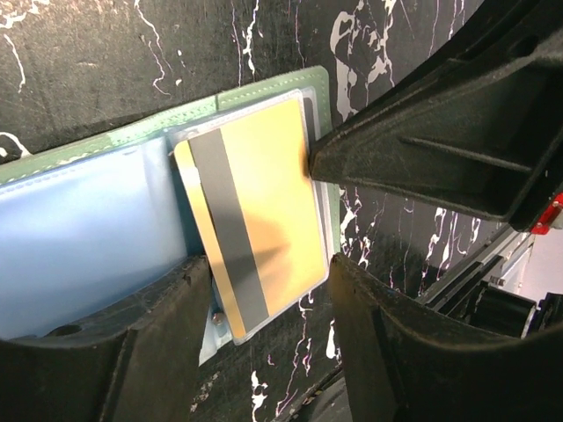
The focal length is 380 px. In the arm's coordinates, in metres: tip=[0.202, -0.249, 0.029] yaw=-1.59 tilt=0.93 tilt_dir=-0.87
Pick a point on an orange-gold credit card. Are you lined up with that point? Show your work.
Orange-gold credit card: at (251, 188)
Where the gripper would land, going straight down: (259, 256)
Gap right in the picture ≈ -0.004 m
Gap up in the picture ≈ 0.029 m
Picture right, in the arm's axes = (cos(yaw), sin(yaw)) = (cos(-1.59), sin(-1.59)) = (-0.019, -1.000)
Picture up, in the arm's axes = (-sin(yaw), cos(yaw)) = (1.000, -0.019)
Move = gap right × picture right + gap up × picture up = -0.004 × (-0.019, -1.000) + 0.029 × (1.000, -0.019) = (0.029, 0.003) m
New position = tip + move = (0.202, -0.249) + (0.029, 0.003) = (0.231, -0.246) m
Length of the move = √(0.029² + 0.003²) = 0.029 m
Lined up (within 0.02 m)? 0.029 ≥ 0.02, so no
